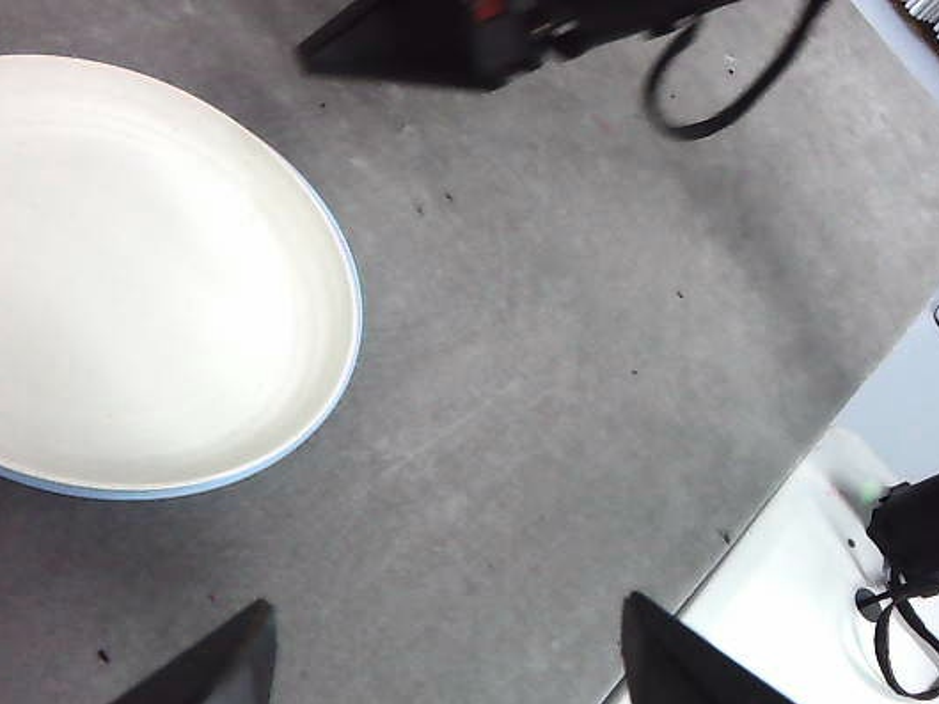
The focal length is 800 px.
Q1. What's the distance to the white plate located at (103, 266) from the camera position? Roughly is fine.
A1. 314 mm

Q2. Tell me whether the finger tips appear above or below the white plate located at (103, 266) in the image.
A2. Below

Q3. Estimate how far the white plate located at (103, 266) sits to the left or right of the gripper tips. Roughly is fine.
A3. Left: 136 mm

